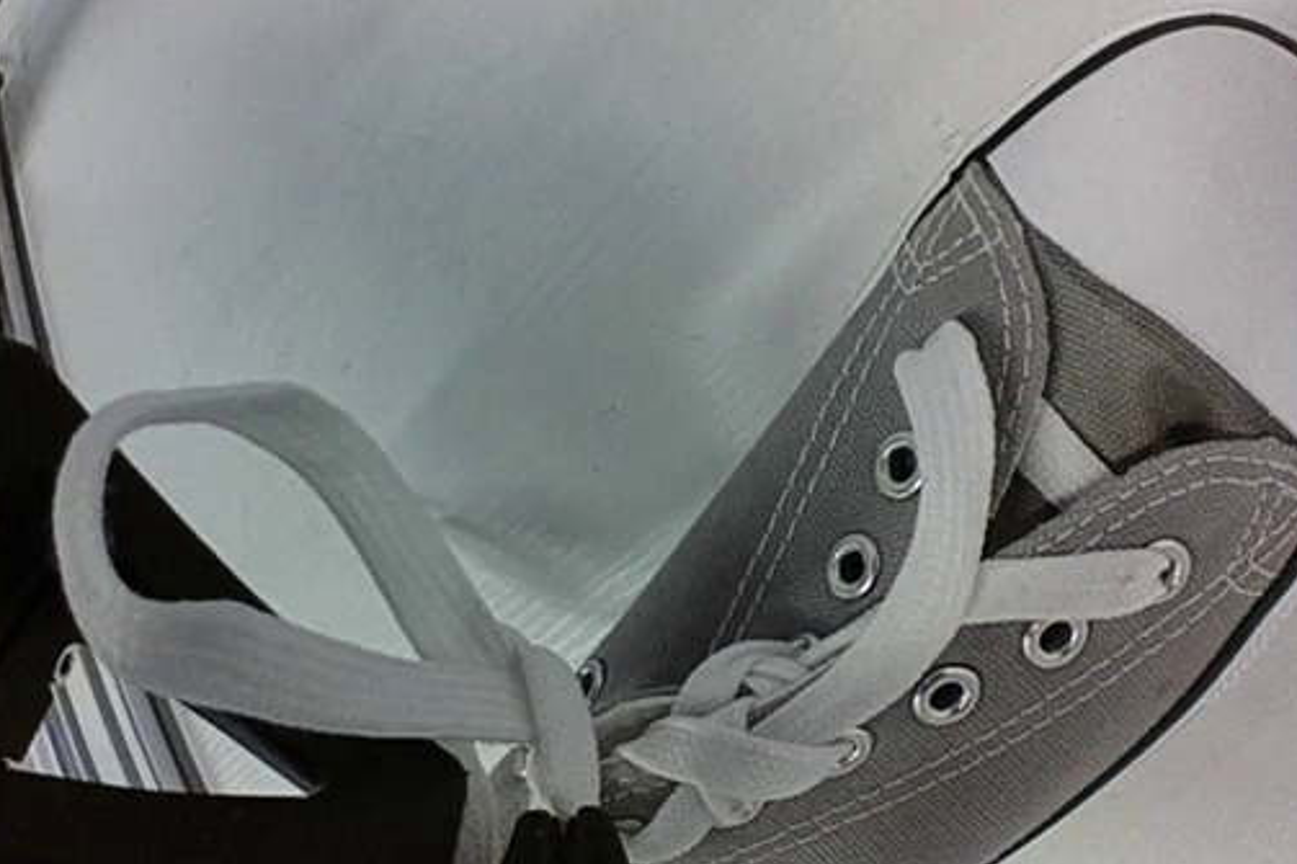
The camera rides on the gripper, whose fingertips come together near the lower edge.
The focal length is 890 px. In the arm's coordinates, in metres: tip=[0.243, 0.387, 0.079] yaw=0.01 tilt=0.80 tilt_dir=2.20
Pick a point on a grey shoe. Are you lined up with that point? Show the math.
Grey shoe: at (1187, 465)
Going straight down, the gripper lands at: (668, 789)
Offset right in the image ≈ 0.069 m
Offset up in the image ≈ 0.041 m
Image right, in the arm's axes = (cos(yaw), sin(yaw)) = (cos(0.01), sin(0.01)) = (1.000, 0.010)
Image up, in the arm's axes = (-sin(yaw), cos(yaw)) = (-0.010, 1.000)
Move = offset right * image right + offset up * image up = 0.069 * (1.000, 0.010) + 0.041 * (-0.010, 1.000) = (0.069, 0.042) m
Goal = tip + move = (0.243, 0.387) + (0.069, 0.042) = (0.312, 0.429) m
Distance to move = sqrt(0.069^2 + 0.042^2) = 0.081 m
Lined up (within 0.02 m)? 0.081 >= 0.02, so no
